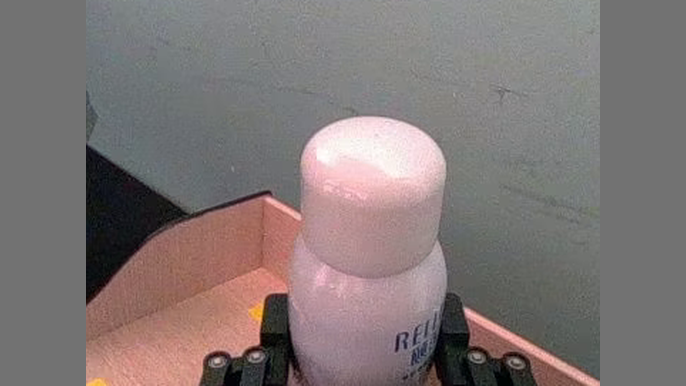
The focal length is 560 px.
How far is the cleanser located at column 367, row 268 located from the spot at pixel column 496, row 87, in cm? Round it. roughly 25 centimetres
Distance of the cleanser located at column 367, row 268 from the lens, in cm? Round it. roughly 12 centimetres
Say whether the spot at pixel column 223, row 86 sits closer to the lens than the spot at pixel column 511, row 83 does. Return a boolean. false
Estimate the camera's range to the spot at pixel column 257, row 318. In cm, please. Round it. roughly 35 centimetres
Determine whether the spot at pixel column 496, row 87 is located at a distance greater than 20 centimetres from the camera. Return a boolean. true
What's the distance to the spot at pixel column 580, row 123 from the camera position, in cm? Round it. roughly 31 centimetres
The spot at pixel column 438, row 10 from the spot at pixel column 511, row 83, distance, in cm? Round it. roughly 7 centimetres
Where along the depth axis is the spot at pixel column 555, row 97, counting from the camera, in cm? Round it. roughly 32 centimetres
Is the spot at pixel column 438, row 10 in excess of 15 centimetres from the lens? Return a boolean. true
